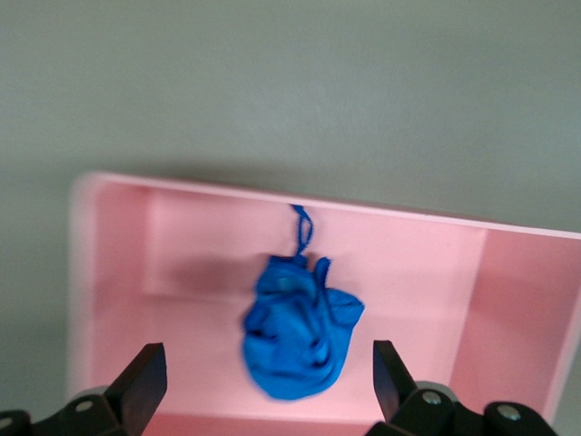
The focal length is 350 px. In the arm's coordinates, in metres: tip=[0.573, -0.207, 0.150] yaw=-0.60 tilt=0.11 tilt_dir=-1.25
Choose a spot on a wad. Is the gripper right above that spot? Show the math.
Wad: pixel (300, 328)
Going straight down, the gripper lands at: (264, 271)
Error right in the image ≈ 0.025 m
Error up in the image ≈ -0.041 m
Image right, in the arm's axes = (cos(yaw), sin(yaw)) = (cos(-0.60), sin(-0.60)) = (0.825, -0.565)
Image up, in the arm's axes = (-sin(yaw), cos(yaw)) = (0.565, 0.825)
Move = error right * image right + error up * image up = 0.025 * (0.825, -0.565) + (-0.041) * (0.565, 0.825) = (-0.003, -0.048) m
Goal = tip + move = (0.573, -0.207) + (-0.003, -0.048) = (0.570, -0.255) m
Distance to move = sqrt((-0.003)^2 + (-0.048)^2) = 0.048 m
Lined up (within 0.02 m)? 0.048 >= 0.02, so no
